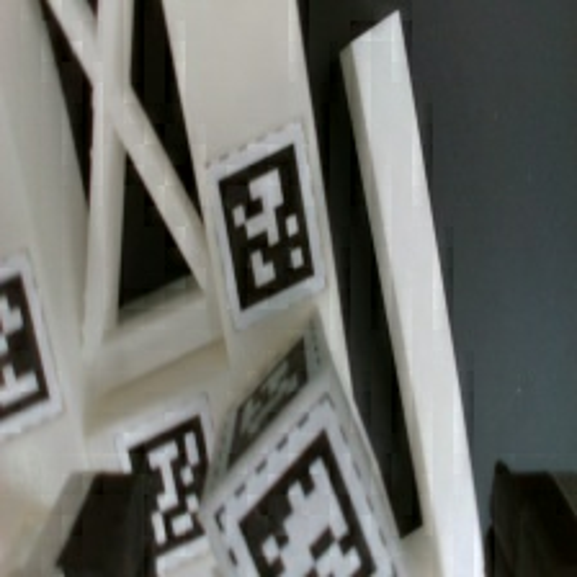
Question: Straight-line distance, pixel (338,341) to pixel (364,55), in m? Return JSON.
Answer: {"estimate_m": 0.09}

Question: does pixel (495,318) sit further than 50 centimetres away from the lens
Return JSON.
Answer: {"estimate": false}

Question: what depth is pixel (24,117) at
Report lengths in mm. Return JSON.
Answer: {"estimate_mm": 102}

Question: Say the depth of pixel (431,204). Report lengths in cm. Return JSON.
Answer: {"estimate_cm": 20}

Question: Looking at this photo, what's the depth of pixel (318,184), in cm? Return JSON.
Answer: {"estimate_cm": 10}

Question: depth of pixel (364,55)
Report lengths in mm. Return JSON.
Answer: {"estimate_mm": 165}

